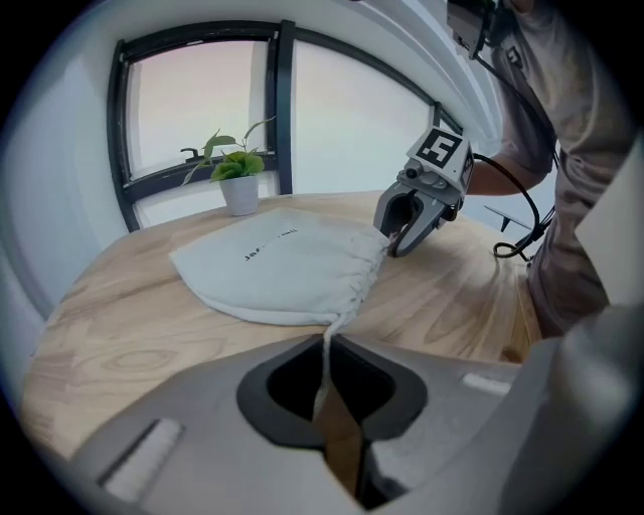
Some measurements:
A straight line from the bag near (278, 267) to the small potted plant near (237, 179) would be 0.281m long.
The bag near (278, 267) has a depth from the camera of 0.169m.
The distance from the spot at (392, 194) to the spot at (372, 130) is 1.110m.
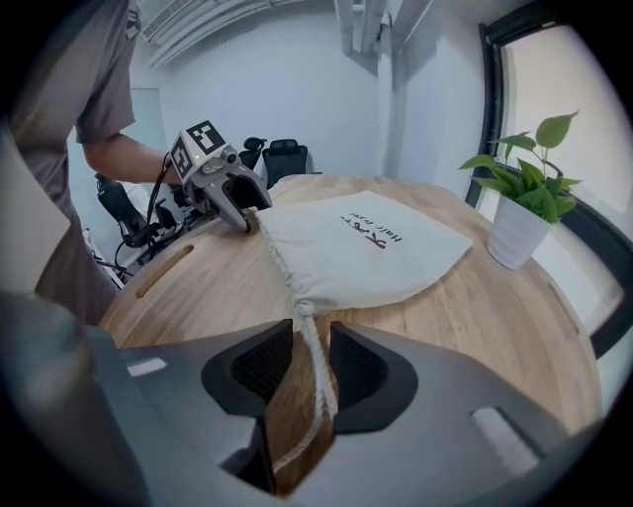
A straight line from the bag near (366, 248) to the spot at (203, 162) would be 0.253m long.
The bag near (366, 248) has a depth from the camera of 0.158m.
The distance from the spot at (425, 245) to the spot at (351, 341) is 0.150m.
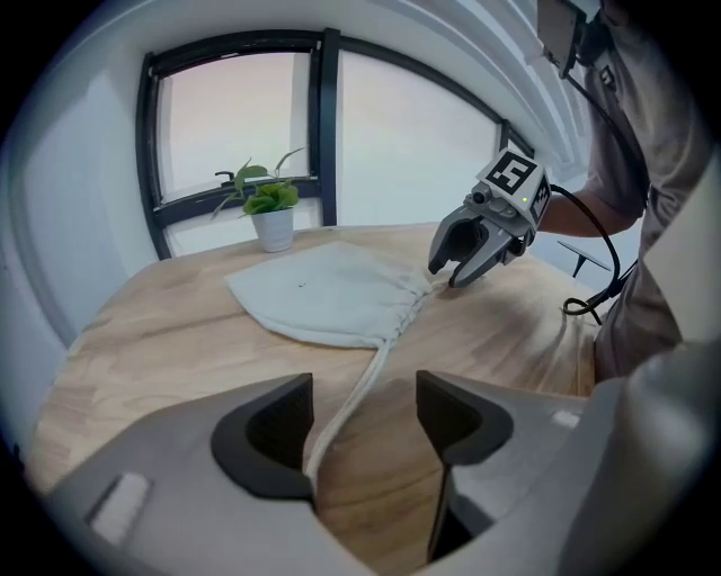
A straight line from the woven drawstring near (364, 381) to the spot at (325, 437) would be 0.050m long.
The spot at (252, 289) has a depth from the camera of 0.231m.
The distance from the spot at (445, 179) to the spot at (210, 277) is 1.418m.
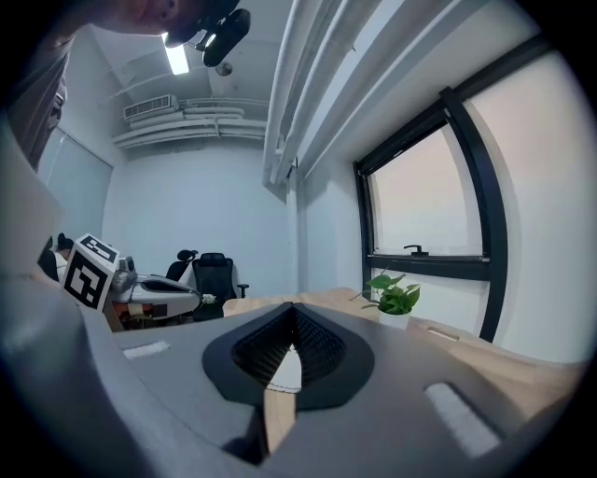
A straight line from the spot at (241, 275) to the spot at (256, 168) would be 1.658m long.
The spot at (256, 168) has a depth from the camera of 2.076m.
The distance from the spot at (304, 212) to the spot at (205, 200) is 1.456m.
